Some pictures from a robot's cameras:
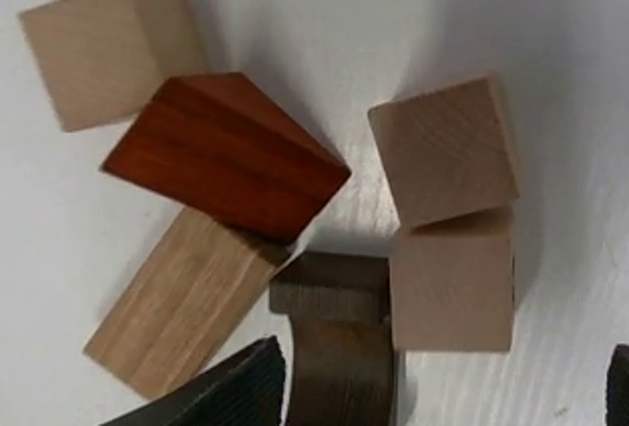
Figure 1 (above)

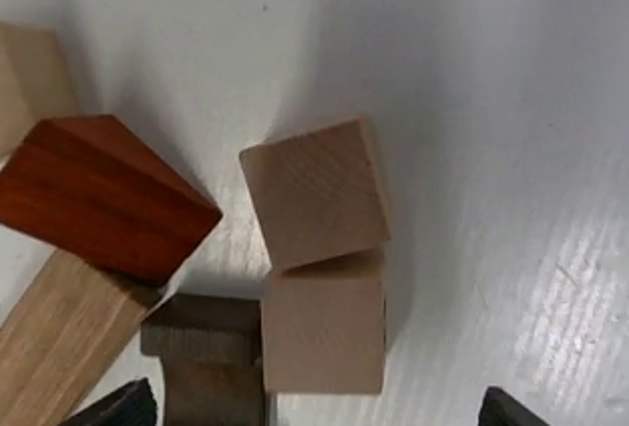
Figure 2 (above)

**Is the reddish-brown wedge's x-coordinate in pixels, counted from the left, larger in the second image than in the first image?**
No

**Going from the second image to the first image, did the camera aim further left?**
Yes

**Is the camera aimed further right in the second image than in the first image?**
Yes

